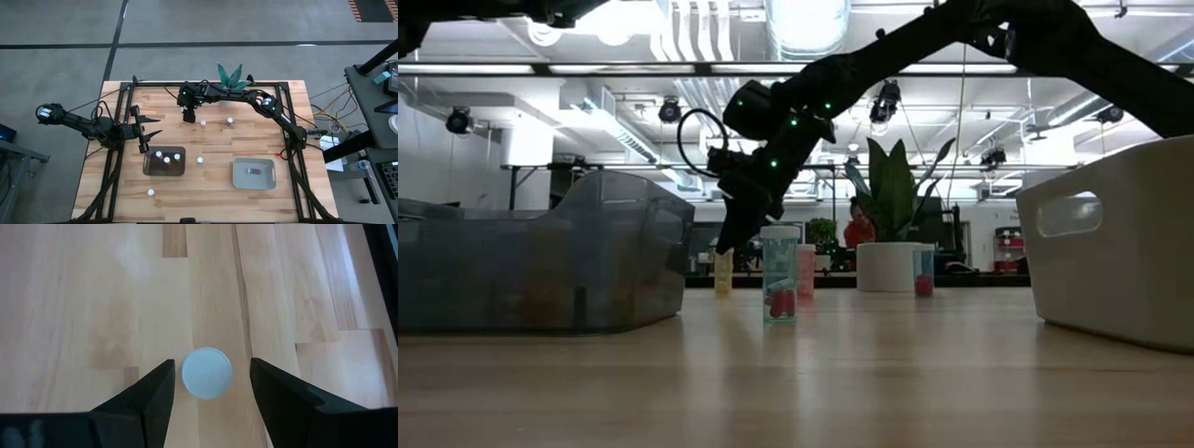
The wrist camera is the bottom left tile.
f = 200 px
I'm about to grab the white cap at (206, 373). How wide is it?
The true width of the white cap at (206, 373) is 0.025 metres.
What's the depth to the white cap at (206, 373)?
The camera is separated from the white cap at (206, 373) by 0.102 metres.
